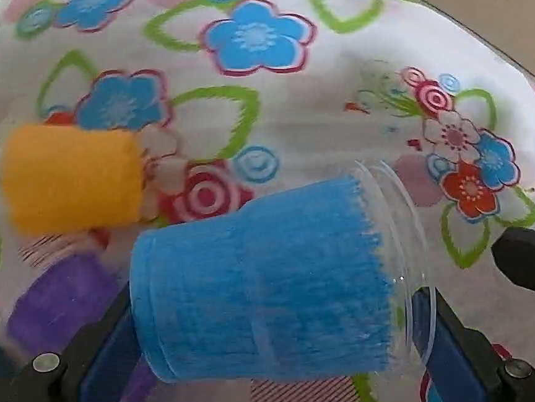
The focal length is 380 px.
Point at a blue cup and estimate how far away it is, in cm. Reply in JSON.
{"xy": [269, 283], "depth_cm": 9.4}
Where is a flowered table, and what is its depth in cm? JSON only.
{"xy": [250, 41], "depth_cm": 27.1}
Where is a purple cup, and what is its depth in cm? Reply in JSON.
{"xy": [59, 297], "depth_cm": 14.5}
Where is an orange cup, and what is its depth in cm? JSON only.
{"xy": [70, 178], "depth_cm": 17.6}
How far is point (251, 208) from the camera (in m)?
0.11
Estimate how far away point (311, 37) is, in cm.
27.1
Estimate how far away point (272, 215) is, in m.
0.10
